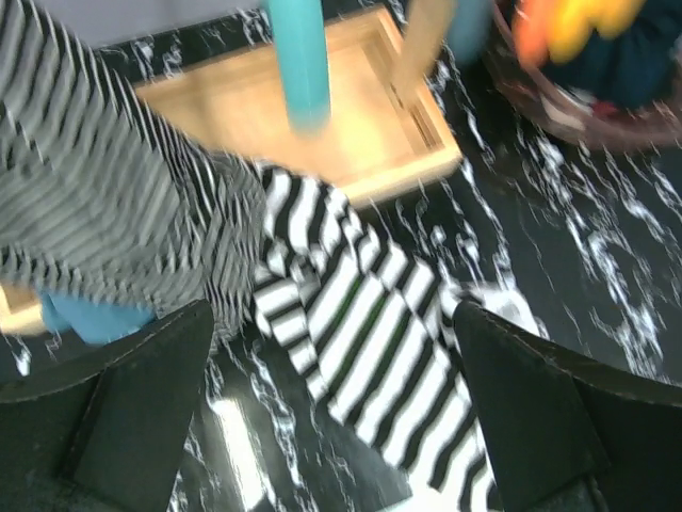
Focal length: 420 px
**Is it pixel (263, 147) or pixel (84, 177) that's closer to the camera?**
Pixel (84, 177)

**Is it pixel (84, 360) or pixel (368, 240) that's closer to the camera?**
Pixel (84, 360)

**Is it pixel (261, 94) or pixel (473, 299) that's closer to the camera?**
Pixel (473, 299)

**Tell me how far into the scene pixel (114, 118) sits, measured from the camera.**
24.4 cm

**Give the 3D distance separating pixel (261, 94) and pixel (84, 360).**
54.7 cm

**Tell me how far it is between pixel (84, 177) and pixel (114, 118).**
3.9 cm

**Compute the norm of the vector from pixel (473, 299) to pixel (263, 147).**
33.4 cm

